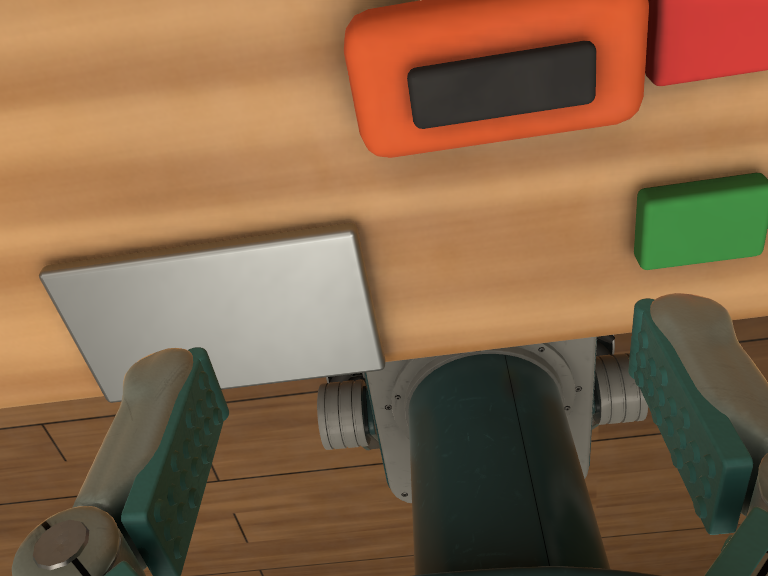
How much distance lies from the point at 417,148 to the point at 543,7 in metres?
0.061

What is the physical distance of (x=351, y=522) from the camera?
5.522 feet

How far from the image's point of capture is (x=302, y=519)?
65.98 inches

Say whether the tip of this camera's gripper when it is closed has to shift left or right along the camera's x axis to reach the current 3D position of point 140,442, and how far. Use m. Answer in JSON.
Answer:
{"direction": "left", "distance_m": 0.041}

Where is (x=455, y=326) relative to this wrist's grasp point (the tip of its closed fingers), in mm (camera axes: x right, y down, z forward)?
(27, 7, 208)

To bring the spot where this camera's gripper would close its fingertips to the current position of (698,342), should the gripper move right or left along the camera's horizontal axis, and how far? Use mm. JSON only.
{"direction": "right", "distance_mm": 39}

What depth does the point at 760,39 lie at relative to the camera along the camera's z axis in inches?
9.30

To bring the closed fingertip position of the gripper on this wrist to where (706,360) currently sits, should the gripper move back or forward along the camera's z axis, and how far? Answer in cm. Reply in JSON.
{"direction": "back", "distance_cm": 2.2}

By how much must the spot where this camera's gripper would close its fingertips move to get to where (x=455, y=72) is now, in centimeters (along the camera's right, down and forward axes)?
(1.6, -7.9, 10.1)

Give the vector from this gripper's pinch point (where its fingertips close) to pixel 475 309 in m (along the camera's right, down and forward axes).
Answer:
(0.036, -0.001, 0.202)

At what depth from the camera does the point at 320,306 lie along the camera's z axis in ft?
1.015

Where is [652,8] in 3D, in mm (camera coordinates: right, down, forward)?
(91, -95, 237)

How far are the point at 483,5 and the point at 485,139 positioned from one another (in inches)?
1.75

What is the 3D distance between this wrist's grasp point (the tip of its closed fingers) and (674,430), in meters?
0.041

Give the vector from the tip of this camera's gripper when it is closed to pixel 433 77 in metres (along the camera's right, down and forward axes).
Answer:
(0.010, -0.078, 0.102)

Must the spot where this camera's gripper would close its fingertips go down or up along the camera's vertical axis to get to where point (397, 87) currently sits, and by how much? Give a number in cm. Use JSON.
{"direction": "up", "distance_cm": 7.8}

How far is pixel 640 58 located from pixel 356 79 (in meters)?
0.093

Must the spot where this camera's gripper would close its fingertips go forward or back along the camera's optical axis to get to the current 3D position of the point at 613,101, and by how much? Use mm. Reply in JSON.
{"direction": "forward", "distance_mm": 115}

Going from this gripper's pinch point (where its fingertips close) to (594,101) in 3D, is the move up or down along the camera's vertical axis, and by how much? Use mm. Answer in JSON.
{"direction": "up", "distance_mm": 74}

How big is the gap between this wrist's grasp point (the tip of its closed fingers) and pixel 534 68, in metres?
0.135
